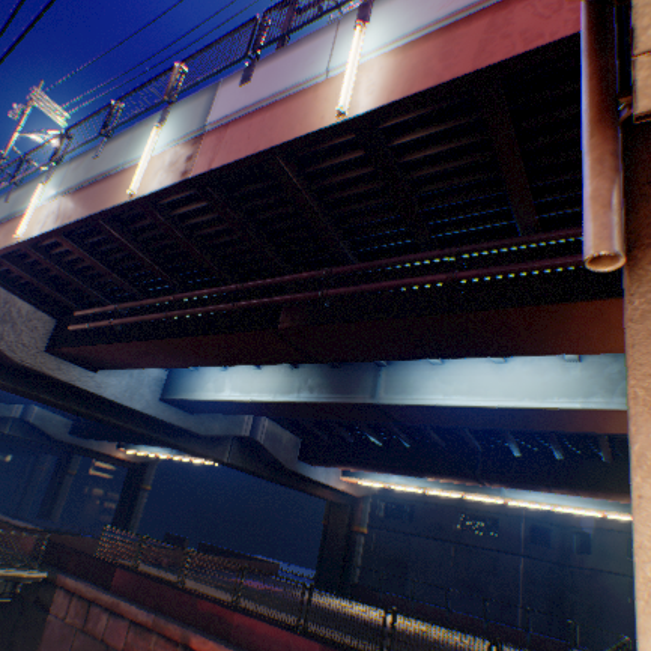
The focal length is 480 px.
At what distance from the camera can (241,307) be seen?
11510 millimetres

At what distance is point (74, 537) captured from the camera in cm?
2401

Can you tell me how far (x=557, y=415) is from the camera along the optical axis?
13.0m

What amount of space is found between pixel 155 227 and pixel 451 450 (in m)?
18.9

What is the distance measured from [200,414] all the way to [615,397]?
16835 mm

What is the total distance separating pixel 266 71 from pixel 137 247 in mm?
5347

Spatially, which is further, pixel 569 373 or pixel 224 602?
pixel 224 602

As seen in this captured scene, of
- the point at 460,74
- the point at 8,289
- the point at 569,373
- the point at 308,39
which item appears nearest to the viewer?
the point at 460,74

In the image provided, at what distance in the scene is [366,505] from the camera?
3684 cm

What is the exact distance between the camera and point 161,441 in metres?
22.6

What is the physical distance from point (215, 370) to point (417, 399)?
8845mm

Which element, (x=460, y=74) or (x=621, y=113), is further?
(x=460, y=74)

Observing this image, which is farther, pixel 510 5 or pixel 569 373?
pixel 569 373

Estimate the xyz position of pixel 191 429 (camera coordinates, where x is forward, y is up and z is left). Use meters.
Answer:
(21.95, -4.90, 6.33)

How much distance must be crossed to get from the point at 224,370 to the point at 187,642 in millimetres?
9461

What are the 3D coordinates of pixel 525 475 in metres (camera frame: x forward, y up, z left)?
(22.44, -6.91, -9.04)

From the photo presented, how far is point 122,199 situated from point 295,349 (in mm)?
5256

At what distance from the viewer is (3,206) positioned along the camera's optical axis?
14.7 meters

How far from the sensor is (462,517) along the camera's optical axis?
143 ft

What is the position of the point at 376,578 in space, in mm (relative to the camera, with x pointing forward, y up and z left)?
(48249, -25775, -5095)

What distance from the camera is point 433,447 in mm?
25128

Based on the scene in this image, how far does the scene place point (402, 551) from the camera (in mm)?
44205

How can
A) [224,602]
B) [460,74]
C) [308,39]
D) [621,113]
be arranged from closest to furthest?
[621,113], [460,74], [308,39], [224,602]
